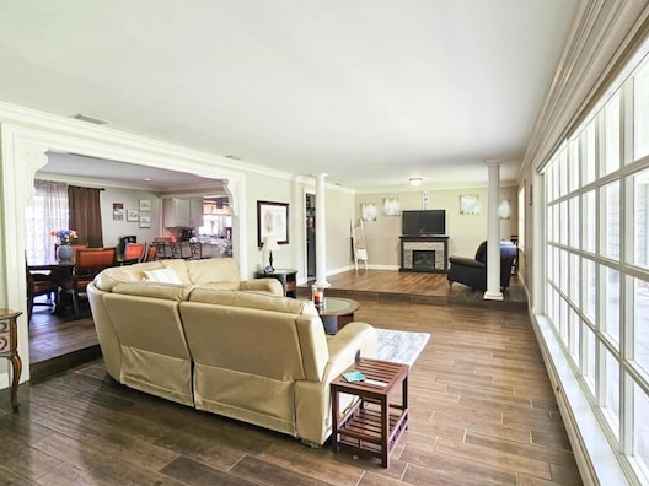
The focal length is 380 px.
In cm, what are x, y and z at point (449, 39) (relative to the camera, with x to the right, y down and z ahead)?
(69, -113, 210)

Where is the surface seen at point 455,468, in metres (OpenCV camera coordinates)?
(0.71, 1.22, 2.04)

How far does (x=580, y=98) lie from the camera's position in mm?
2168

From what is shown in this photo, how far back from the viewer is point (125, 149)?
4079 millimetres

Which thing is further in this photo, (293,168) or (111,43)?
(293,168)

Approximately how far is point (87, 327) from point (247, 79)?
379 centimetres

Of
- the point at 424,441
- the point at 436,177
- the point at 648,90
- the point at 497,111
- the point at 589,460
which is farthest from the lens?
the point at 436,177

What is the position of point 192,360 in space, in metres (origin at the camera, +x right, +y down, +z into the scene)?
(-0.92, 0.81, 2.59)

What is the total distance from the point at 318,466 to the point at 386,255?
856cm

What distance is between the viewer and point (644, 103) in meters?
1.49

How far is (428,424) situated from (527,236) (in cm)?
400

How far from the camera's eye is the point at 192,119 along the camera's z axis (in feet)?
11.6

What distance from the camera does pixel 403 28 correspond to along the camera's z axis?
197cm

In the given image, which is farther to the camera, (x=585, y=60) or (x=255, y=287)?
(x=255, y=287)

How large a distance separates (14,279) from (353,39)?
10.7 feet

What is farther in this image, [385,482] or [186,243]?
[186,243]

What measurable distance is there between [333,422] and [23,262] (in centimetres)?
296

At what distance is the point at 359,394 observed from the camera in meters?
2.07

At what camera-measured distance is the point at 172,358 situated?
8.82 ft

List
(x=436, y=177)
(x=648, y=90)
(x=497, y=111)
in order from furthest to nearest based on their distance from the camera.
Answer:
(x=436, y=177) > (x=497, y=111) > (x=648, y=90)

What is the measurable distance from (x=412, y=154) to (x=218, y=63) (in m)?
3.59

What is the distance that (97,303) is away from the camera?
2925mm

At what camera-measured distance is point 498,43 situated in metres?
2.15
